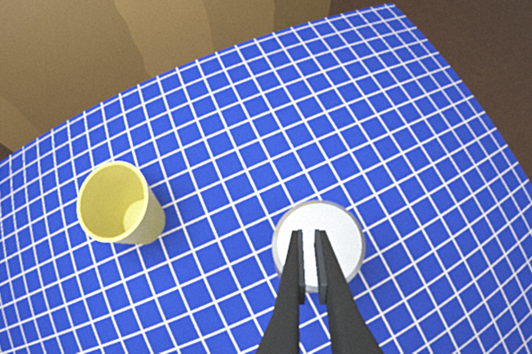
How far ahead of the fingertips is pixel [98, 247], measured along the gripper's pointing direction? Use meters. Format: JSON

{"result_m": 0.151}

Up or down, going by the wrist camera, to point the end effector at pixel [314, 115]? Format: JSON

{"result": "up"}

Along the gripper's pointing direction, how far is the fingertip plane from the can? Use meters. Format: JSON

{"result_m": 0.069}

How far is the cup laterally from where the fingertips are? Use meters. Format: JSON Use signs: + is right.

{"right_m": -0.201}

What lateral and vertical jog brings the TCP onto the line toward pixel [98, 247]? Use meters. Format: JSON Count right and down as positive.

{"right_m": -0.235, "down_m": 0.108}

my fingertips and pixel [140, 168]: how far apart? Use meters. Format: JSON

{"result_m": 0.290}

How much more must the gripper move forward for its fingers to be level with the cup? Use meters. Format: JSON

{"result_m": 0.166}

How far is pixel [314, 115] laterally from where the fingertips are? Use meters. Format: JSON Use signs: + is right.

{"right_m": 0.019}

